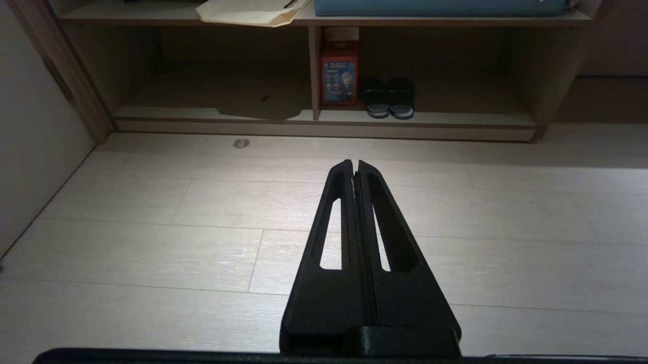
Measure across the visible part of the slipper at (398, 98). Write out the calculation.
Real size ≈ 9.8 cm
Opposite edges: (389, 98), (414, 98)
Size in pixels = 414 - 389 = 25 px
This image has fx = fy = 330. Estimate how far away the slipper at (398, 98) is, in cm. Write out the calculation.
Depth = focal length * real size / size in pixels = 330 * 9.8 / 25 = 129.4 cm
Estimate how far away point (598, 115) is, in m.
1.303
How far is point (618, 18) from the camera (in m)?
1.354
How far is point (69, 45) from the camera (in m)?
1.059
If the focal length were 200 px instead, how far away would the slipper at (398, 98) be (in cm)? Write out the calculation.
Depth = focal length * real size / size in pixels = 200 * 9.8 / 25 = 78.4 cm
